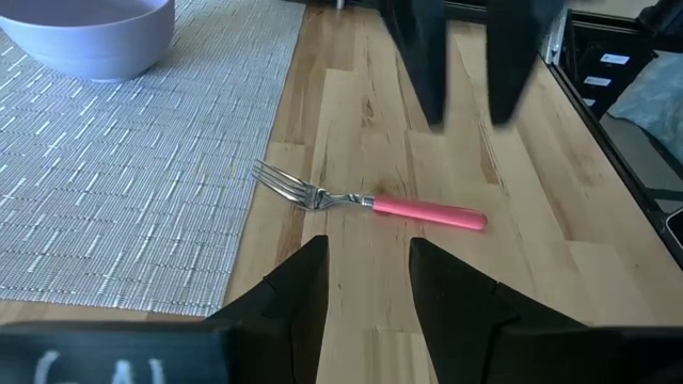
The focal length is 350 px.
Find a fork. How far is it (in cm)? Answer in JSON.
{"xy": [306, 195], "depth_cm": 28.8}
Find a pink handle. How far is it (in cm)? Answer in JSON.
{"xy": [463, 218], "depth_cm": 28.2}
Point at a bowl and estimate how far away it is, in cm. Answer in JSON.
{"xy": [98, 38], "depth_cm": 28.9}
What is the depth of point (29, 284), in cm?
21.6
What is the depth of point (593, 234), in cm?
30.0
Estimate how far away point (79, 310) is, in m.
0.209
